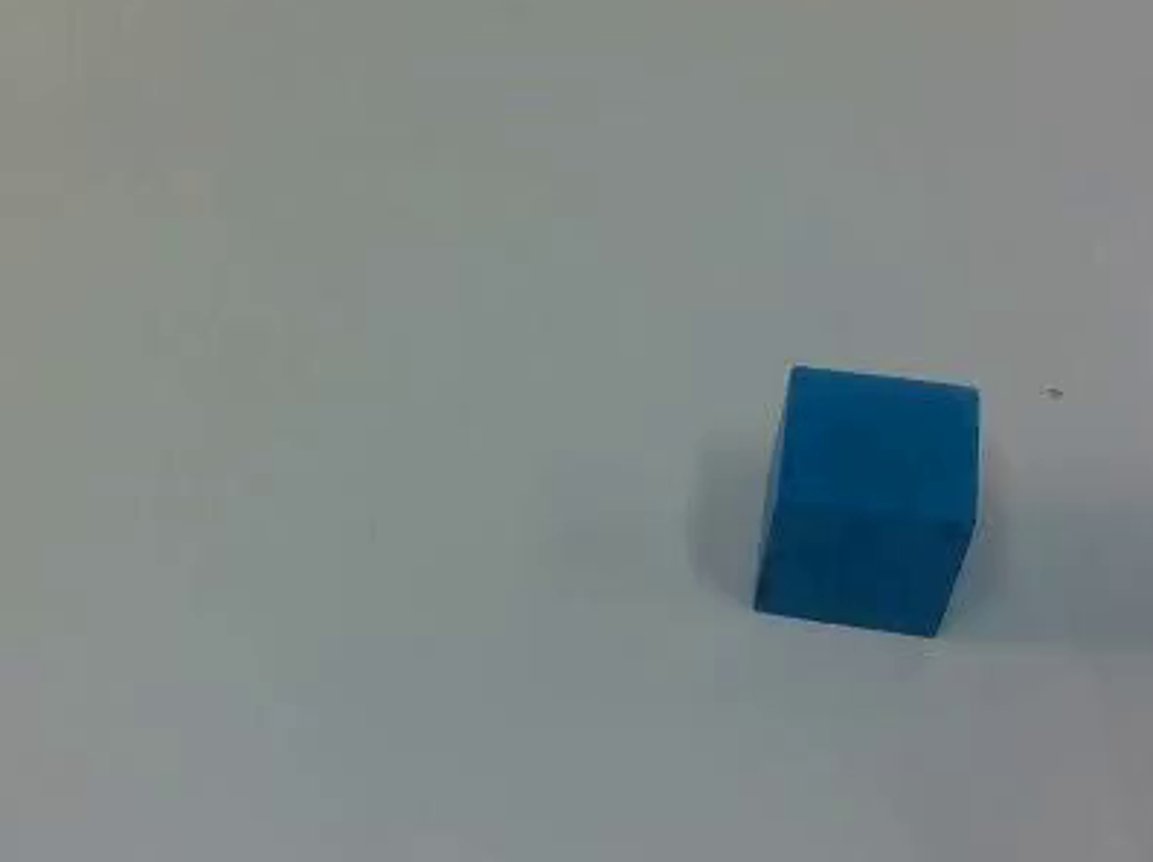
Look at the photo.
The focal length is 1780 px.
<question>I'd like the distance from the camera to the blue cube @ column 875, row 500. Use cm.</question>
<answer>I'd say 45.1 cm.</answer>
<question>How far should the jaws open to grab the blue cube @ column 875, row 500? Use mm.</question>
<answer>It measures about 50 mm.</answer>
